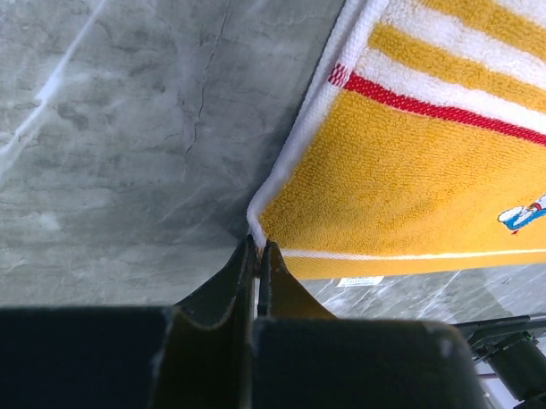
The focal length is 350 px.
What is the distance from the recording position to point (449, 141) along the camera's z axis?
14.1 centimetres

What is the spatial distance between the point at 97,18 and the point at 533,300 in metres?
0.493

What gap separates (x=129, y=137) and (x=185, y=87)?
0.023 metres

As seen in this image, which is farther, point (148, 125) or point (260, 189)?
point (260, 189)

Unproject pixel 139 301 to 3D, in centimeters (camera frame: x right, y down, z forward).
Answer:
(-6.1, 4.5, 16.0)

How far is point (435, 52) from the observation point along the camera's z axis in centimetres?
11.0

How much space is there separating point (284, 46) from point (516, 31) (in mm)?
79

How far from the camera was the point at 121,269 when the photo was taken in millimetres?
142

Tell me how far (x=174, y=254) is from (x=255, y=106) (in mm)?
72

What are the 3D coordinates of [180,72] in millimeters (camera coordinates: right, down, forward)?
(-25, -36, 96)

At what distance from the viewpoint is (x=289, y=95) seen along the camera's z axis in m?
0.112

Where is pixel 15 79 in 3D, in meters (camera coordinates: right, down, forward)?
(-0.062, -0.030, 0.084)

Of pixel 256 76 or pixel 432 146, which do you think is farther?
pixel 432 146

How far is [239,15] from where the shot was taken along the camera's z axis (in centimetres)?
9.1

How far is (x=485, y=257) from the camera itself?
23.8cm

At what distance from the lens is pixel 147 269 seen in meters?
0.147

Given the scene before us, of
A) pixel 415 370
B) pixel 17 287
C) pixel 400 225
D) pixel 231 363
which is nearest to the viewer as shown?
pixel 415 370

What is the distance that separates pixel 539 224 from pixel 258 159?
0.207 meters

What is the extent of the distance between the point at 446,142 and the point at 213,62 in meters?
0.099

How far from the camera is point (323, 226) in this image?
0.154m

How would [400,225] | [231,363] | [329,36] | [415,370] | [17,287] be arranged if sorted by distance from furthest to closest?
[400,225], [17,287], [329,36], [231,363], [415,370]

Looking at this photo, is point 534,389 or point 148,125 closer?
point 148,125

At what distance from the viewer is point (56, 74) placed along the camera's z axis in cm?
8.6
